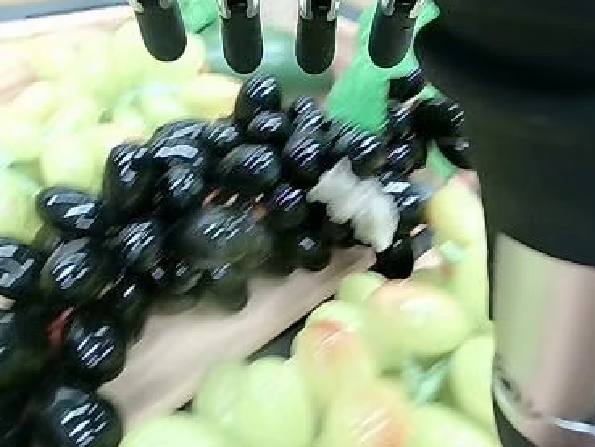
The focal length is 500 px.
Q: What's the z-distance of the point at (495,299) from the camera? I need it in centimeters. No need to be exact.
A: 8 cm
Q: Determine whether the point at (278,307) or the point at (16,391) is closer to the camera.
A: The point at (16,391)
Q: Depth to the point at (54,310), please. I need it in centimeters. No need to be exact.
A: 16 cm
Q: how far between the point at (200,202) and the point at (278,307)
I need it in centimeters. No need to be exact.
A: 6 cm
Q: Which has more distance from the camera: the point at (24,155) or the point at (200,202)?
A: The point at (24,155)
